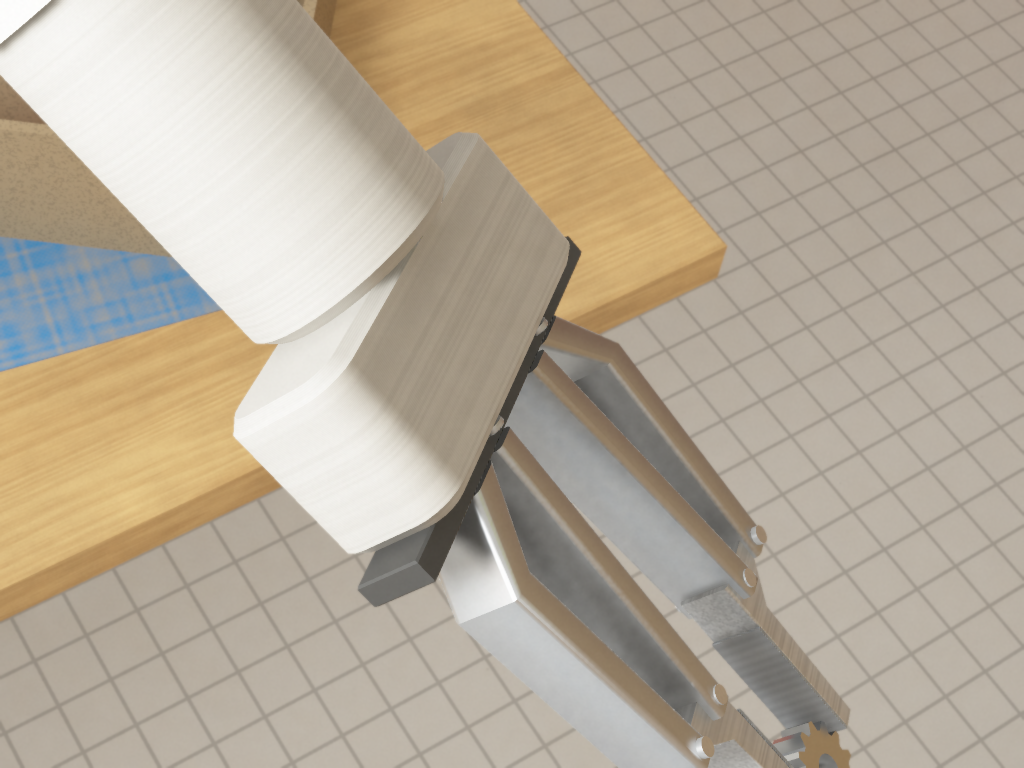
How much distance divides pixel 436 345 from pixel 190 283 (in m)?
0.48

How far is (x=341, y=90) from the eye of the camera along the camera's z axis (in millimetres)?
334

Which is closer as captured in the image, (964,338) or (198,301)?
(198,301)

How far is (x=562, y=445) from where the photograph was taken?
0.39 m

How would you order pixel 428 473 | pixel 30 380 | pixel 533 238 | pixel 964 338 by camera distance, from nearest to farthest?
pixel 428 473
pixel 533 238
pixel 30 380
pixel 964 338

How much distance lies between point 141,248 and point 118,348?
5.4 cm

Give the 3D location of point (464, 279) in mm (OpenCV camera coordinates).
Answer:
(-10, -21, 358)

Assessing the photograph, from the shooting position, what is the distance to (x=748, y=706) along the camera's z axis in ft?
5.56

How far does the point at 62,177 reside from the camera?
773 millimetres

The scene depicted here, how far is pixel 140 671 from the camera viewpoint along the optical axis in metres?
1.65

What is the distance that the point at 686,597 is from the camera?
41.4 cm

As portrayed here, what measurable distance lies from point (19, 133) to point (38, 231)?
66 millimetres

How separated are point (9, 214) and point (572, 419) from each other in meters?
0.49

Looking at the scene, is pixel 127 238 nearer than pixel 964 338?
Yes

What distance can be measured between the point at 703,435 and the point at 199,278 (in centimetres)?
154.6

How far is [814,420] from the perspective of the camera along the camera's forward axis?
6.203 ft

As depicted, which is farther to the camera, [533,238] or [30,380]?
[30,380]

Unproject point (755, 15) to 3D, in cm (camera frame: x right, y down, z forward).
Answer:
(30.9, -46.8, 223.4)

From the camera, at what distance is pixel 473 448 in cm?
33.9

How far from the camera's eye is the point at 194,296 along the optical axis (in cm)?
80.3

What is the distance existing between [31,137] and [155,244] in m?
0.08

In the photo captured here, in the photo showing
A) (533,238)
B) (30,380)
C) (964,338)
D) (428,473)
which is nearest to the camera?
(428,473)

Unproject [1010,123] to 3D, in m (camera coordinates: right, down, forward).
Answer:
(0.615, -0.322, 2.171)
